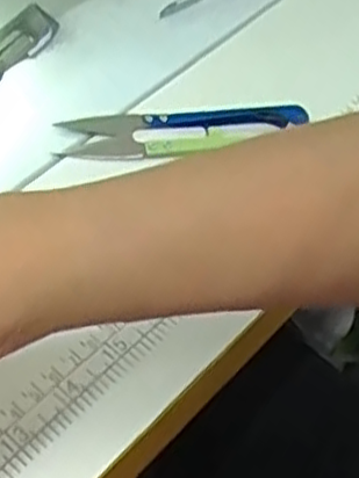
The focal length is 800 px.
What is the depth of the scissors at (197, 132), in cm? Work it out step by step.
Edge pixels: (54, 126), (306, 111)
Real size across the line of sight ≈ 12.0 cm
Size in pixels = √((306 − 54)² + (126 − 111)²) = 252 px
Distance = focal length × real size ÷ size in pixels = 800 × 12.0 ÷ 252 = 38.1 cm
